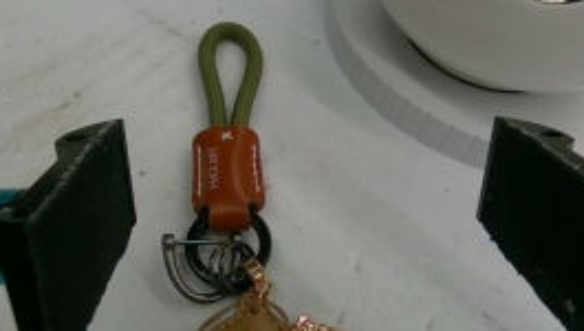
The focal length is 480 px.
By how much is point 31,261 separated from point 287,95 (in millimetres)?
145

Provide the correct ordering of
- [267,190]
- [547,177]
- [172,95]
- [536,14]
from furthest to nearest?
1. [172,95]
2. [267,190]
3. [536,14]
4. [547,177]

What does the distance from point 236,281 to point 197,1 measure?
5.83 inches

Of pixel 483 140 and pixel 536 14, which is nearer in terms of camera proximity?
pixel 536 14

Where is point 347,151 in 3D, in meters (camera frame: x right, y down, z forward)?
(0.021, -0.005, 0.187)

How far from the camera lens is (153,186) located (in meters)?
0.17

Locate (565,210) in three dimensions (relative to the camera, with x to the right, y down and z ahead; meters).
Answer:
(0.048, 0.008, 0.086)

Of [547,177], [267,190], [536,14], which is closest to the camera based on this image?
[547,177]

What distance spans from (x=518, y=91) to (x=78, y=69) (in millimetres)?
176

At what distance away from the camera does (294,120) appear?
0.19 metres

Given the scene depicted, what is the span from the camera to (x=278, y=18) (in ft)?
0.76

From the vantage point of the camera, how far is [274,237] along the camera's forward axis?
0.16 meters

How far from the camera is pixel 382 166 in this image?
0.608 ft

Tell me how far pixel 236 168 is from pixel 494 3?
0.311ft

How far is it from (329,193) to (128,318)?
8.0cm

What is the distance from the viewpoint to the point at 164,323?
13.7 centimetres

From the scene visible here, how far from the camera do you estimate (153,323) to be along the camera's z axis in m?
0.14

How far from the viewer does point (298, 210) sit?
16.7 centimetres

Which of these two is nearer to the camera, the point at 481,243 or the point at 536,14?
the point at 536,14

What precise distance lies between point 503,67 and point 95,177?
145 millimetres

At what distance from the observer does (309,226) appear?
16.4cm

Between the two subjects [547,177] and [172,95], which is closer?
[547,177]

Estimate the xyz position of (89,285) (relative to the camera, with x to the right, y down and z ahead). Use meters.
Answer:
(-0.037, 0.022, 0.084)
